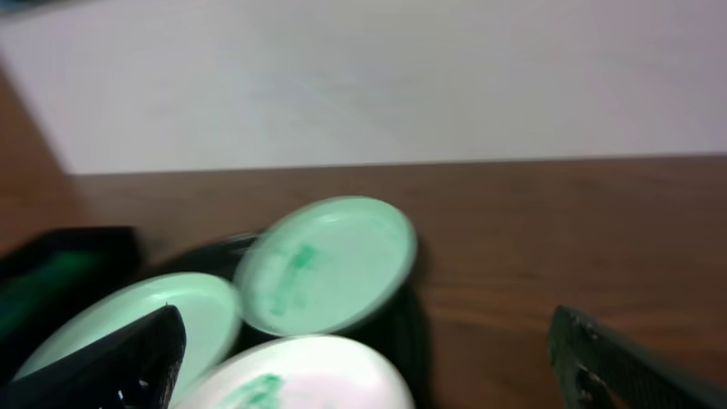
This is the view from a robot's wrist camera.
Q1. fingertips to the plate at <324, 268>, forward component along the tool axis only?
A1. About 0.245 m

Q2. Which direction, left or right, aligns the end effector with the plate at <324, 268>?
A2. Left

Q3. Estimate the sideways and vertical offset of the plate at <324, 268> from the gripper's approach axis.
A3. Left by 0.039 m, down by 0.147 m

